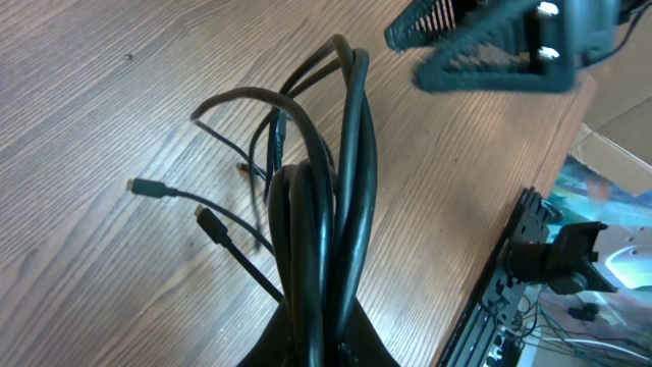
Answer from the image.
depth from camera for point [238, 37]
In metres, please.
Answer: 0.456 m
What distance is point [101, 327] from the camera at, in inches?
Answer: 13.4 in
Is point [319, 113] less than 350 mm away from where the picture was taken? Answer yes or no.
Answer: no
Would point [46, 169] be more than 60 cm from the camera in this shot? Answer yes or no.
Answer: no
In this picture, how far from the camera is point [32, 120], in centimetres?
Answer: 34.9 cm
